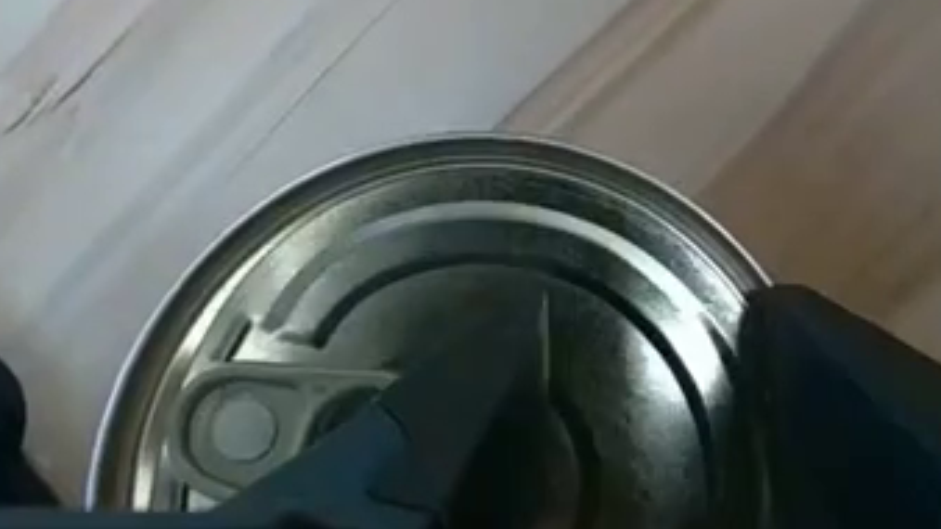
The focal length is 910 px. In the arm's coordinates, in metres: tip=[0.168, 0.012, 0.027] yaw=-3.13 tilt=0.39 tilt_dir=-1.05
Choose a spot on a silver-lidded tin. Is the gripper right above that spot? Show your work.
Silver-lidded tin: pixel (332, 288)
Where the gripper would land: (671, 331)
Offset right in the image: about -0.041 m
Offset up in the image: about 0.005 m
Image right, in the arm's axes = (cos(yaw), sin(yaw)) = (cos(-3.13), sin(-3.13)) = (-1.000, -0.012)
Image up, in the arm's axes = (-sin(yaw), cos(yaw)) = (0.012, -1.000)
Move = offset right * image right + offset up * image up = -0.041 * (-1.000, -0.012) + 0.005 * (0.012, -1.000) = (0.041, -0.005) m
Goal = tip + move = (0.168, 0.012) + (0.041, -0.005) = (0.209, 0.007) m
Distance to move = sqrt(0.041^2 + (-0.005)^2) = 0.041 m
Lined up (within 0.02 m)? 0.041 >= 0.02, so no
